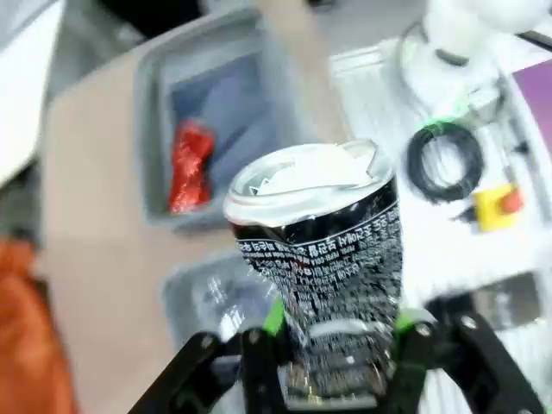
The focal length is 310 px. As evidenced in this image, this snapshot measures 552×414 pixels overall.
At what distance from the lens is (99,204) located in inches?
19.28

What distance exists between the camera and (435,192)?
0.514 m

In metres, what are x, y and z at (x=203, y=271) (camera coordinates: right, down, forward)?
(-0.096, 0.078, 0.399)

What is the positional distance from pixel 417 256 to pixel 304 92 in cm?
34.0

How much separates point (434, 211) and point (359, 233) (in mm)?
507

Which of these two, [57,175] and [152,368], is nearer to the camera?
[152,368]

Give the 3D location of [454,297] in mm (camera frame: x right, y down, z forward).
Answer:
(280, 135, 423)

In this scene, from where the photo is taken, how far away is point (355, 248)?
0.297 ft

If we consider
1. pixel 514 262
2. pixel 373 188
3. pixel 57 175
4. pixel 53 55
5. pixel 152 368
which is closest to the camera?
pixel 373 188

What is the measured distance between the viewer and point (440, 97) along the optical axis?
1.608 ft

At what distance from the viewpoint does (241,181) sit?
99 millimetres

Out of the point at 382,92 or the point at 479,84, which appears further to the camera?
the point at 382,92

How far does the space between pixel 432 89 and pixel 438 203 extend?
8.30 inches

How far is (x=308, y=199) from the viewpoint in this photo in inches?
3.39

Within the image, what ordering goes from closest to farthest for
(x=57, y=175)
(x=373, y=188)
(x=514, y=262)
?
(x=373, y=188) < (x=514, y=262) < (x=57, y=175)

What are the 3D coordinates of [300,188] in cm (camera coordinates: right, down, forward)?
(0.7, -0.7, 9.0)

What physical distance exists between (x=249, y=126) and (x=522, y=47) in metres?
0.596

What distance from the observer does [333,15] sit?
126.4 centimetres

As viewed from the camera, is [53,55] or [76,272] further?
[53,55]

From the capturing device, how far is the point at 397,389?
7.3 cm

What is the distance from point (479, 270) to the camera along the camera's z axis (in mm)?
486

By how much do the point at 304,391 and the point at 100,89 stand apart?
65.4 centimetres

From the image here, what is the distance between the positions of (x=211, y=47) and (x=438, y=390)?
0.731 meters
